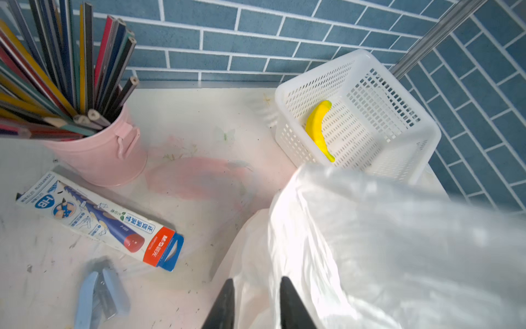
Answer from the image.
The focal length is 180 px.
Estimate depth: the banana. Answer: About 40 centimetres.
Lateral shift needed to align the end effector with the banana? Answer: Right 12 centimetres.
